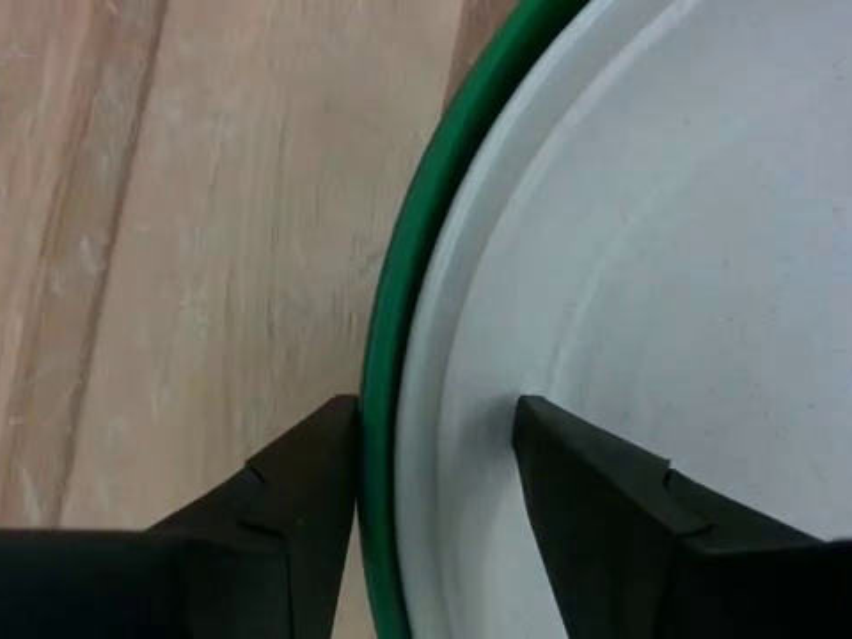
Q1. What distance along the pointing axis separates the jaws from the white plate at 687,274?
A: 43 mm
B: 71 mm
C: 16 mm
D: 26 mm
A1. C: 16 mm

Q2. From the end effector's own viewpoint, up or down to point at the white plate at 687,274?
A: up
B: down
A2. A: up

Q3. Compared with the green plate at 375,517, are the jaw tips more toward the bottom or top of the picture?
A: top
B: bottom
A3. A: top

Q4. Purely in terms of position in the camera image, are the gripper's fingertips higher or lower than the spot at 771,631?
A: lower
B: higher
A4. B: higher

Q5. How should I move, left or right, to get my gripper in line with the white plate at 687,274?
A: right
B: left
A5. A: right

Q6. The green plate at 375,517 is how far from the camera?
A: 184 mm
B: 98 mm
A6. B: 98 mm

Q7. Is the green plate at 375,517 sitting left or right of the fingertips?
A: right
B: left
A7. B: left

